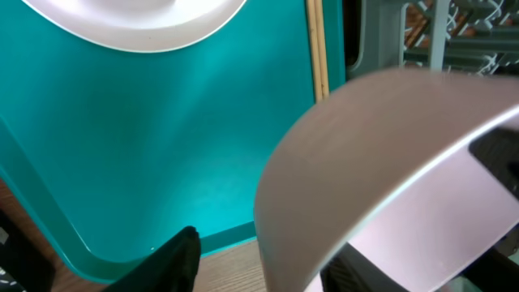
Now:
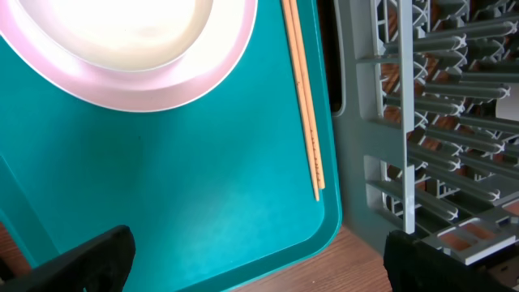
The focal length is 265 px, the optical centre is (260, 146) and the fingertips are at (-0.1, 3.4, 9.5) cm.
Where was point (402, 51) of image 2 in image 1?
out of view
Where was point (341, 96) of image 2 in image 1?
[358, 47]
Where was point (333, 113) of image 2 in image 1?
[348, 66]
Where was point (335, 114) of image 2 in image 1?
[349, 68]
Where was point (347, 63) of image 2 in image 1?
[369, 6]
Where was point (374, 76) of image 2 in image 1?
[399, 19]
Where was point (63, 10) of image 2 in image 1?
out of view
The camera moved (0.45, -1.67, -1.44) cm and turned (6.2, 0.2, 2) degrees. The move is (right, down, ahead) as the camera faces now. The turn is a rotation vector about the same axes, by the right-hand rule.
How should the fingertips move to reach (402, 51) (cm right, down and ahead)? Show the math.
In image 1: out of view, so can't triangulate
Depth ≈ 17.4 cm
Right of the camera ≈ 9.5 cm
Down from the camera ≈ -6.3 cm
From the fingertips = (right, down, depth) - fingertips = (9.5, -6.3, 17.4) - (-0.1, 3.4, 9.5) = (9.6, -9.7, 7.9) cm
Between the fingers? no
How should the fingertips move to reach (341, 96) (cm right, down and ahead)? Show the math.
In image 1: (358, 47)
Lens distortion: small
Corrected for the turn = (358, 47) rotated by (-6.2, -0.2, -2) degrees = (351, 75)
Disparity in y = 75 - 96 = -21 px
Pixels from centre = 75 - 146 = -71 px
Depth = (focal length * move down - pixels from centre * move ahead) / disparity = (265 * (-1.67) - (-71) * (-1.44)) / (-21) = (-442.55 - 102.24) / (-21) = -544.79 / (-21) = 25.9 cm
Right of the camera = (x - centre x) * depth / focal length = (341 - 260) * 25.9 / 265 = 7.9 cm
Down from the camera = (y - centre y) * depth / focal length = (96 - 146) * 25.9 / 265 = -4.9 cm
From the fingertips = (right, down, depth) - fingertips = (7.9, -4.9, 25.9) - (-0.1, 3.4, 9.5) = (8.0, -8.3, 16.4) cm
Between the fingers? no
